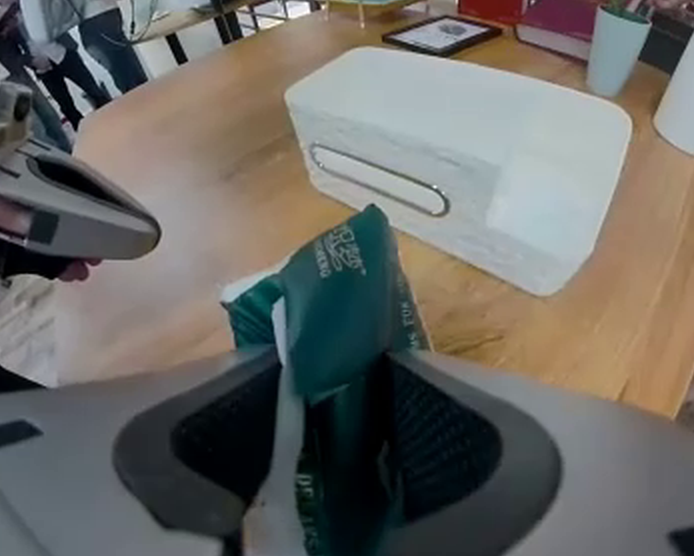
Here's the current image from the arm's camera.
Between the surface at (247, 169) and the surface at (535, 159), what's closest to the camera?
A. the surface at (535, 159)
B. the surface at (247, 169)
A. the surface at (535, 159)
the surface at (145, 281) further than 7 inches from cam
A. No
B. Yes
B. Yes
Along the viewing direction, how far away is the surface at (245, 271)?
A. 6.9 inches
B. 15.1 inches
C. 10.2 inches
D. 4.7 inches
C. 10.2 inches
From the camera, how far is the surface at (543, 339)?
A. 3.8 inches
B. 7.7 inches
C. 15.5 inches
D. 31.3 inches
B. 7.7 inches
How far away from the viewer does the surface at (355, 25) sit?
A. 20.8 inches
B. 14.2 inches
A. 20.8 inches
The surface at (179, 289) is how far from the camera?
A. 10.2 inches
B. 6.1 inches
A. 10.2 inches
